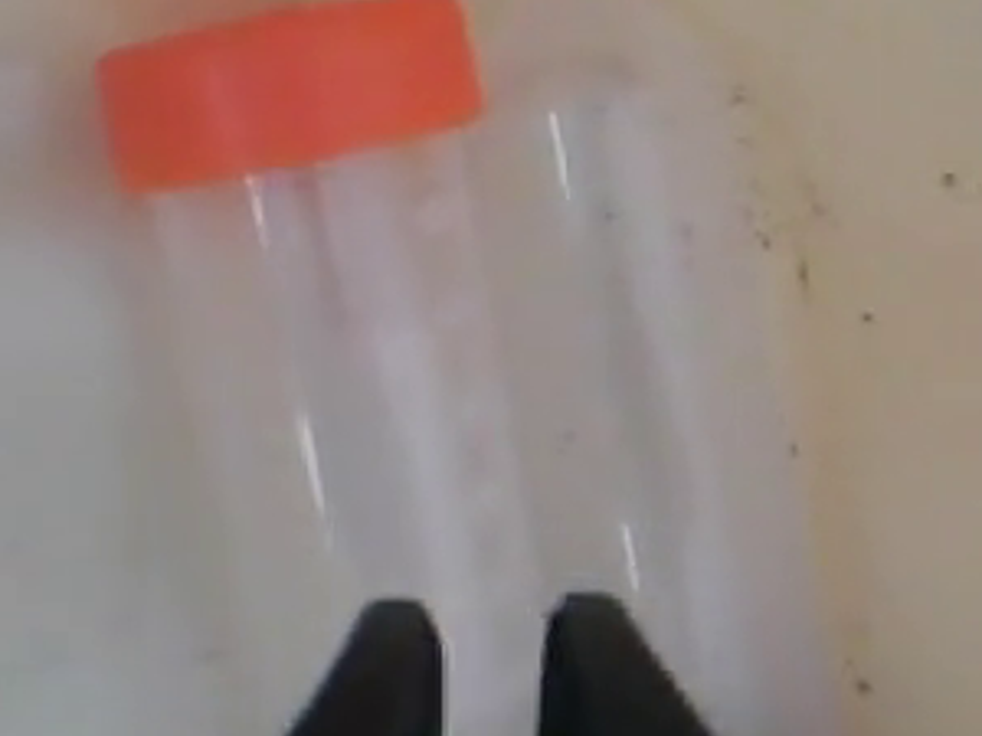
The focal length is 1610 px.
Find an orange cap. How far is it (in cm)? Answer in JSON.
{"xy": [299, 86], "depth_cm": 13.5}
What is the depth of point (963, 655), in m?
0.162
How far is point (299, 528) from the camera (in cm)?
16.7
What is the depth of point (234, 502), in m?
0.164
